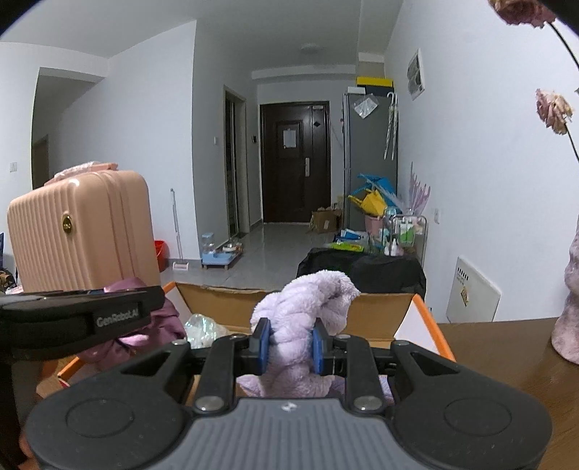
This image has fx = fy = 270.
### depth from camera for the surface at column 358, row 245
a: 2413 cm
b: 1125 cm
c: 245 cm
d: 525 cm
c

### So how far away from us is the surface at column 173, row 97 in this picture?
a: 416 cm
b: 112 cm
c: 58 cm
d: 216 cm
d

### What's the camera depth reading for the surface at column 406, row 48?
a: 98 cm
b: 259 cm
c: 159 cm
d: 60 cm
c

